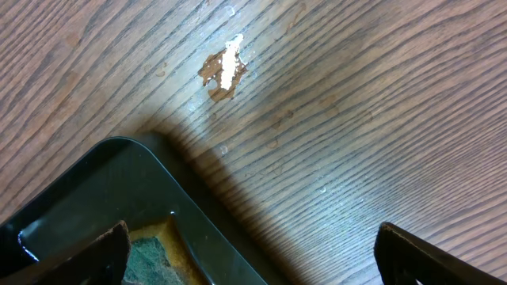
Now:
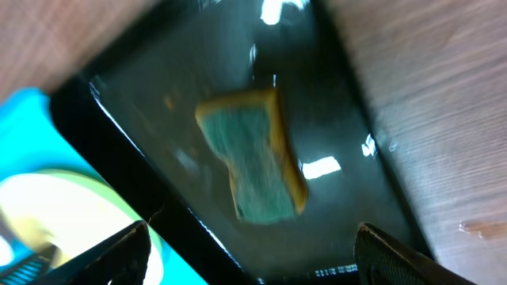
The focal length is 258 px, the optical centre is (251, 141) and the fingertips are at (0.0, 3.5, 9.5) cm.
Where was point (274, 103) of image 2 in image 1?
[167, 234]
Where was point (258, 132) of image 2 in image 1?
[157, 262]
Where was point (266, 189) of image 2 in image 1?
out of view
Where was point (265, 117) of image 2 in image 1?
[160, 247]
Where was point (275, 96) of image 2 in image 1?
[168, 227]
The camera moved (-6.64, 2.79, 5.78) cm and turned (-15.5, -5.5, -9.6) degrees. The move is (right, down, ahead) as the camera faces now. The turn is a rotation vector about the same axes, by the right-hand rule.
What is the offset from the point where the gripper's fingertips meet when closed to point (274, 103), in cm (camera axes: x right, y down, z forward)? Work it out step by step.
Match in image 1: (167, 234)
Lens distortion: small
With the camera's turn undone = (167, 234) rotated by (15.5, 5.5, 9.6) degrees = (190, 147)
Shift in x = 190 - 274 = -84 px
Pixels from centre = 190 - 251 = -61 px
Depth = (focal length × move right - pixels from centre × move ahead) / shift = (258 × (-6.64) - (-61) × 5.78) / (-84) = (-1713.12 - (-352.58)) / (-84) = -1360.54 / (-84) = 16.2 cm
Right of the camera = (x - centre x) × depth / focal length = (274 - 251) × 16.2 / 258 = 1.4 cm
Down from the camera = (y - centre y) × depth / focal length = (103 - 141) × 16.2 / 258 = -2.4 cm
Offset = (right, down, depth) - fingertips = (1.4, -2.4, 16.2) - (0.0, 3.5, 9.5) = (1.4, -5.9, 6.7) cm
Would closing now pinch that exact spot? no
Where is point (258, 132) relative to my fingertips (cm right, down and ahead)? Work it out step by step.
Match in image 1: (157, 262)
Lens distortion: small
With the camera's turn undone = (157, 262) rotated by (15.5, 5.5, 9.6) degrees = (179, 170)
Shift in x = 179 - 258 = -79 px
Pixels from centre = 179 - 251 = -72 px
Depth = (focal length × move right - pixels from centre × move ahead) / shift = (258 × (-6.64) - (-72) × 5.78) / (-79) = (-1713.12 - (-416.16)) / (-79) = -1296.96 / (-79) = 16.4 cm
Right of the camera = (x - centre x) × depth / focal length = (258 - 251) × 16.4 / 258 = 0.4 cm
Down from the camera = (y - centre y) × depth / focal length = (132 - 141) × 16.4 / 258 = -0.6 cm
Offset = (right, down, depth) - fingertips = (0.4, -0.6, 16.4) - (0.0, 3.5, 9.5) = (0.4, -4.1, 6.9) cm
Would closing now pinch that exact spot? no
